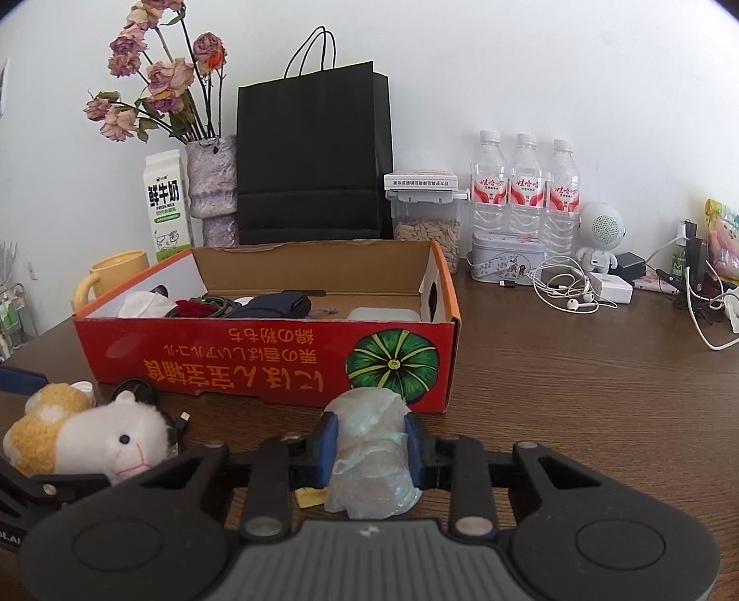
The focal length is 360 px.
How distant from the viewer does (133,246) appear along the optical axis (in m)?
0.847

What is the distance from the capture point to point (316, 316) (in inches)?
15.47

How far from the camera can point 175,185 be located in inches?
22.22

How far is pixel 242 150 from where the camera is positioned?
55.7 centimetres

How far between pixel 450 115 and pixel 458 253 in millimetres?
245

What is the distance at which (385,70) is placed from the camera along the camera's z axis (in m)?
0.545

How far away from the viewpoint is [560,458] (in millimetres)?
73

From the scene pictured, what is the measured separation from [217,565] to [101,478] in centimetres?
16.7

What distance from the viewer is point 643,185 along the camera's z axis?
486mm

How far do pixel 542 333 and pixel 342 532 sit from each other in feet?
1.158

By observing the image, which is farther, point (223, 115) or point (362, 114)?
point (223, 115)

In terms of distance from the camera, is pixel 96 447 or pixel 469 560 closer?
pixel 469 560

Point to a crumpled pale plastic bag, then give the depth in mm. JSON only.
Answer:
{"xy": [370, 461], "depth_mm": 115}

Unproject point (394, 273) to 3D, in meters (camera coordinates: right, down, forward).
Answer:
(0.031, -0.033, 0.438)

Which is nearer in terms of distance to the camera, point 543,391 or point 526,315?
point 543,391

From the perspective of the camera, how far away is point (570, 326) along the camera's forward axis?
36.3cm

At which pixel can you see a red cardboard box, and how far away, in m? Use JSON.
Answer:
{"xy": [255, 364], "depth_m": 0.236}

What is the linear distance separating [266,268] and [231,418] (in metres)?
0.255

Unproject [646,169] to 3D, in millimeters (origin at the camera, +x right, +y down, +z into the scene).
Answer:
(498, -255, 473)
